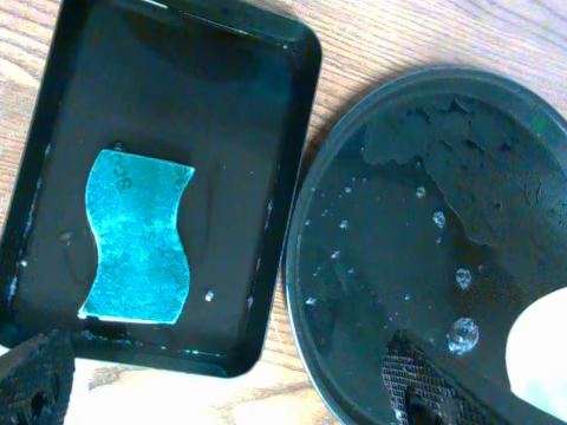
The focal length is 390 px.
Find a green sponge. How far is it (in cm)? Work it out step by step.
Pixel: (136, 183)
Opposite edges: (134, 322), (141, 156)
Size in the image = sqrt((141 - 134)**2 + (322 - 156)**2) = 166 px
Actual size ~ 12.0 cm
Distance = focal length * actual size / size in the image = 390 * 12.0 / 166 = 28.2 cm
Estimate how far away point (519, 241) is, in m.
0.377
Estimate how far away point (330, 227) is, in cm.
32.8
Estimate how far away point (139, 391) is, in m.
0.298
